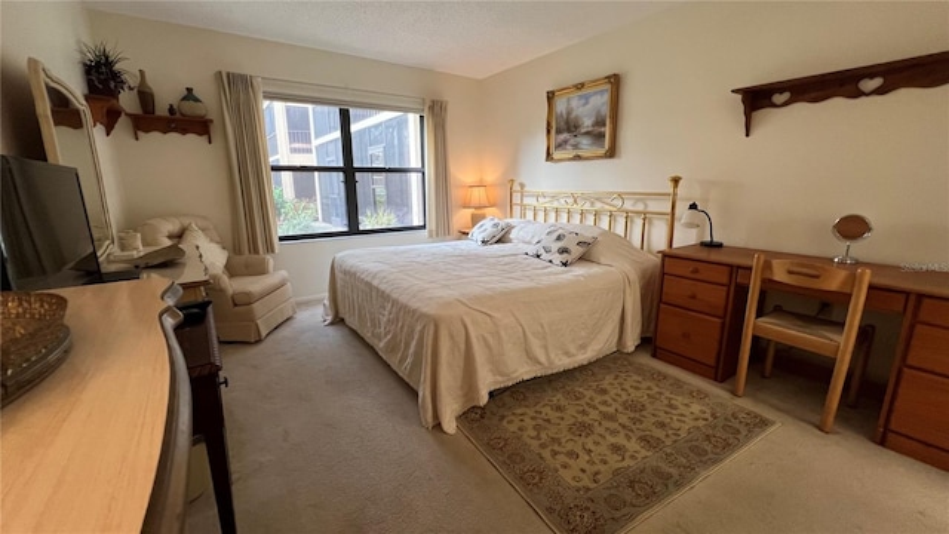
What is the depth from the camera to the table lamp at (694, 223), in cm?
269.5
